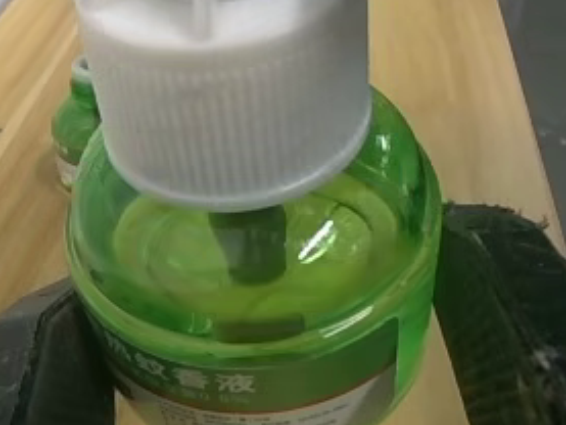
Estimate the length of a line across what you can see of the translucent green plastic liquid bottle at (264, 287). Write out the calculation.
Actual span ≈ 3.6 cm
Endpoints: (89, 314), (435, 261)
Span in the image = √((435 − 89)² + (314 − 261)²) = 350 px
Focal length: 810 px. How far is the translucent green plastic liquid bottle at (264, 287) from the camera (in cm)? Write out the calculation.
Distance from the camera = focal length × actual span ÷ span in the image = 810 × 3.6 ÷ 350 = 8.3 cm
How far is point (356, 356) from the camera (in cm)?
8.0
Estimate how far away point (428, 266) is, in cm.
8.4
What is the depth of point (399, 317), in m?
0.082
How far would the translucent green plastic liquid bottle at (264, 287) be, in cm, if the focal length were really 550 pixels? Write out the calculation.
Distance from the camera = focal length × actual span ÷ span in the image = 550 × 3.6 ÷ 350 = 5.7 cm
